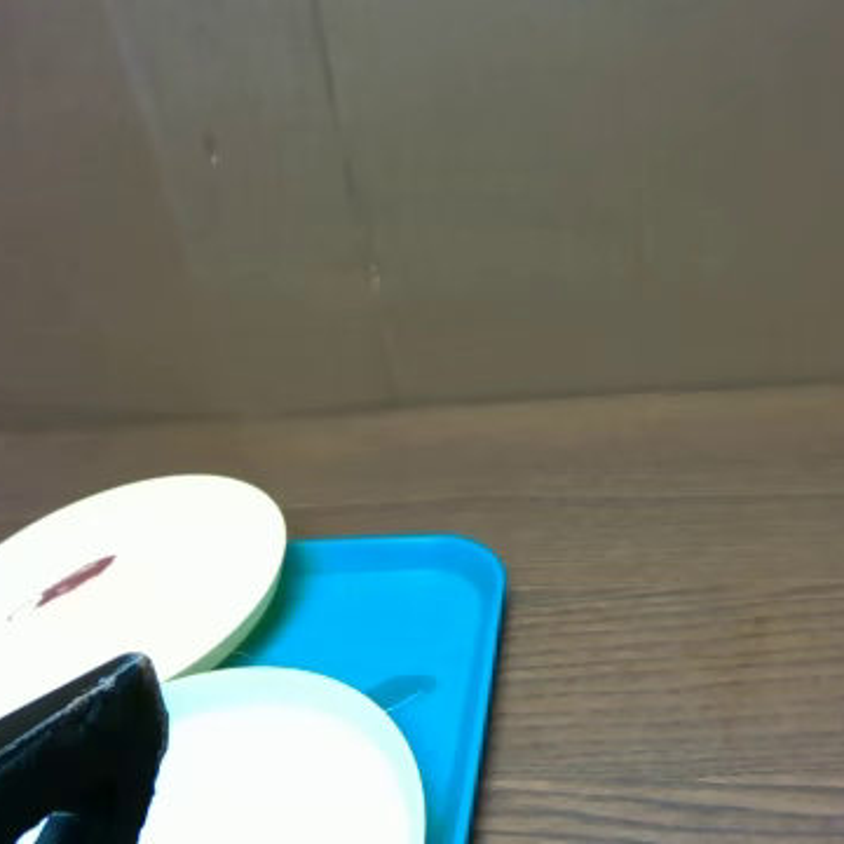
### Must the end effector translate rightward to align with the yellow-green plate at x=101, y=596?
no

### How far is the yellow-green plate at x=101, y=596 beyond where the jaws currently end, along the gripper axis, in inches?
The yellow-green plate at x=101, y=596: 11 in.

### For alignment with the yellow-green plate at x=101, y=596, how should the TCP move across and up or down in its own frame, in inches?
Go 9 in left and 8 in down.

